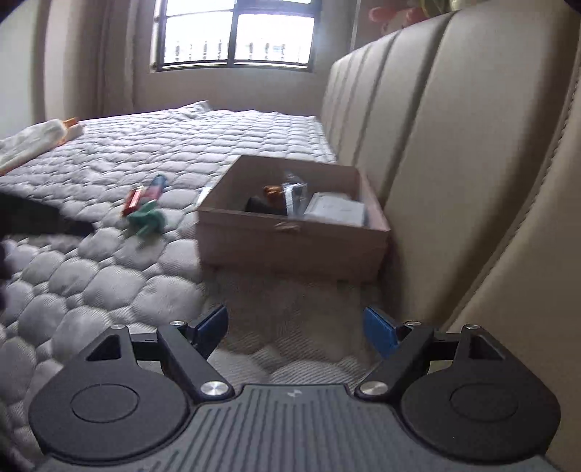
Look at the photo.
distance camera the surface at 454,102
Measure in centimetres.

17.8 cm

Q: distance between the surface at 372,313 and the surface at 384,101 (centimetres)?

36.0 cm

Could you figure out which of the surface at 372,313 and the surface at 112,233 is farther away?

the surface at 112,233

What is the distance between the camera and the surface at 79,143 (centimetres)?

73.7 cm

